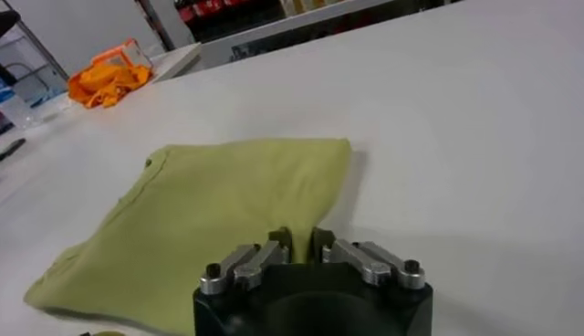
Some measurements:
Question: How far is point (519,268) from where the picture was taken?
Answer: 173 millimetres.

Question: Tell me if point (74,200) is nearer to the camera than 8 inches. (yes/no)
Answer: No.

